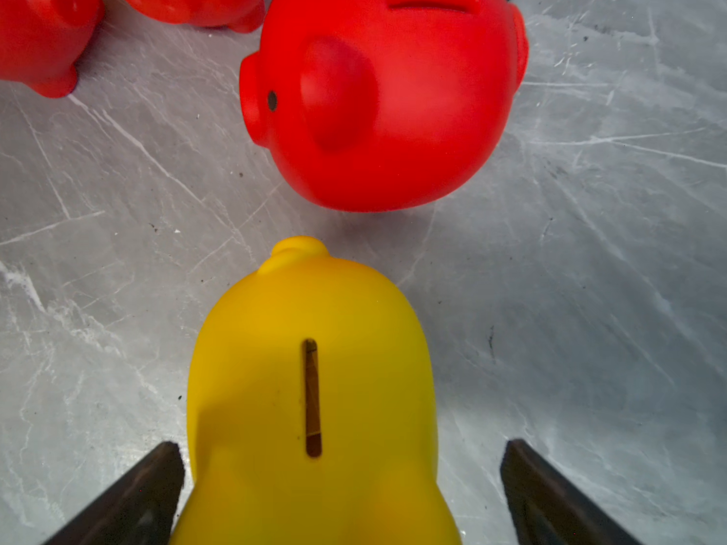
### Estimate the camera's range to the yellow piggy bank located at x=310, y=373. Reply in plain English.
9.7 cm from the camera.

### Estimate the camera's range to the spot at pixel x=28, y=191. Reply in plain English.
18.7 cm from the camera.

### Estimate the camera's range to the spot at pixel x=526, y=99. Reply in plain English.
22.4 cm from the camera.

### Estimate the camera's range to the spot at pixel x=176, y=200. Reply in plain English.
19.5 cm from the camera.

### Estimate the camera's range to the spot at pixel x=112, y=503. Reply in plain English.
6.7 cm from the camera.

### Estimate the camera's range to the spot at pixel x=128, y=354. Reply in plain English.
18.3 cm from the camera.

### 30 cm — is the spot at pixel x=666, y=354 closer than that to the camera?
Yes

